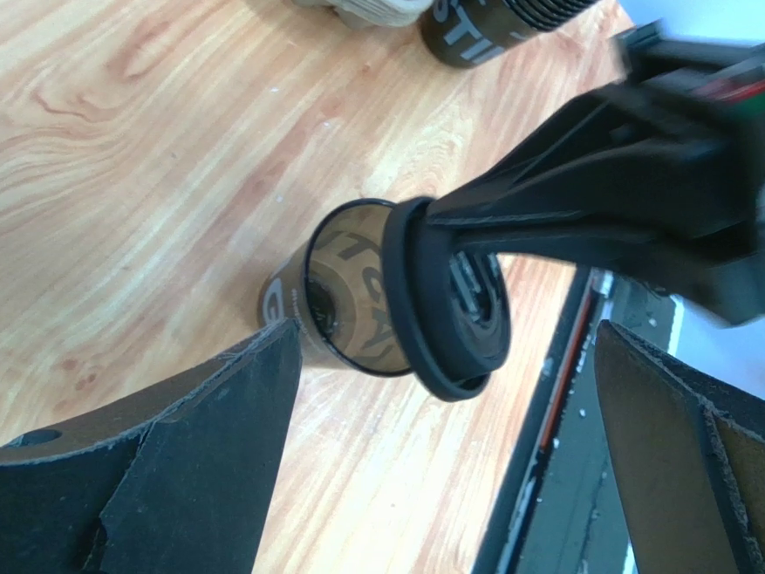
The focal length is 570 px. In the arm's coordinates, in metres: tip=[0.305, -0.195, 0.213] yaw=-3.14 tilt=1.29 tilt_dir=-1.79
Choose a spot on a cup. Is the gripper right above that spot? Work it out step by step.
Cup: at (323, 291)
Going straight down, the gripper lands at: (215, 398)
Gap right in the image ≈ 0.015 m
Gap up in the image ≈ 0.041 m
Image right, in the arm's axes = (cos(yaw), sin(yaw)) = (cos(-3.14), sin(-3.14)) = (-1.000, -0.002)
Image up, in the arm's axes = (-sin(yaw), cos(yaw)) = (0.002, -1.000)
Move = gap right × image right + gap up × image up = 0.015 × (-1.000, -0.002) + 0.041 × (0.002, -1.000) = (-0.015, -0.041) m
Target = tip + move = (0.305, -0.195) + (-0.015, -0.041) = (0.290, -0.236) m
Distance to move = √((-0.015)² + (-0.041)²) = 0.044 m
Lined up (within 0.02 m)? 0.044 ≥ 0.02, so no
